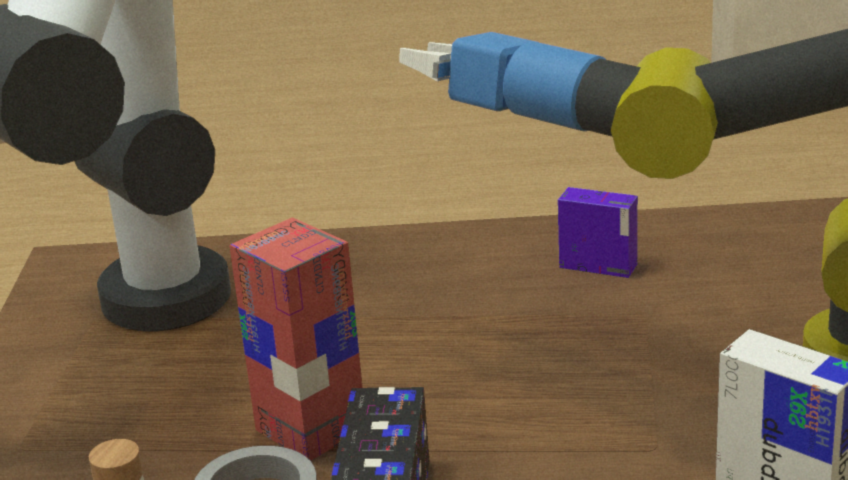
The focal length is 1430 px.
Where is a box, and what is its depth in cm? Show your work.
Position in the image: (297, 333)
Opposite edges: (285, 220), (318, 455)
Apparent size = √((318 − 285)² + (455 − 220)²) = 237 px
Real size ≈ 20.6 cm
Depth = focal length × real size ÷ apparent size = 1430 × 20.6 ÷ 237 = 124.3 cm
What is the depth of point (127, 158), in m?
1.368
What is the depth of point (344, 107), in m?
3.854
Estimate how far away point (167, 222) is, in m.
1.441
